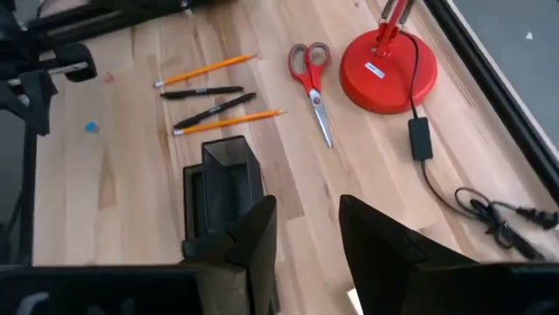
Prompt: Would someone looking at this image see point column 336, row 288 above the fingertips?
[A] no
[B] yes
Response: A

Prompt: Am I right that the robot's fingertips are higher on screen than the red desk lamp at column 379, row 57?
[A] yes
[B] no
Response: B

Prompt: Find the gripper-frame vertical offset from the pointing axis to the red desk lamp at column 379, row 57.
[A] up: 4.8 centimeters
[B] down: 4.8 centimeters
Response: A

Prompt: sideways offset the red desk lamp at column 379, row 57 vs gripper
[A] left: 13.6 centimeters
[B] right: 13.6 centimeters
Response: B

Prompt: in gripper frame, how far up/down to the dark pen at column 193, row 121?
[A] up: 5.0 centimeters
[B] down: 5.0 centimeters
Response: B

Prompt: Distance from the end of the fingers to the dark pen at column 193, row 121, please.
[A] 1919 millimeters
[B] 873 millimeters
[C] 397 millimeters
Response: C

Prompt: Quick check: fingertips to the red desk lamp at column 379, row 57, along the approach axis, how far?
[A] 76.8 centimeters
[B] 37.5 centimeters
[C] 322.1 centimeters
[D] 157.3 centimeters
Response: B

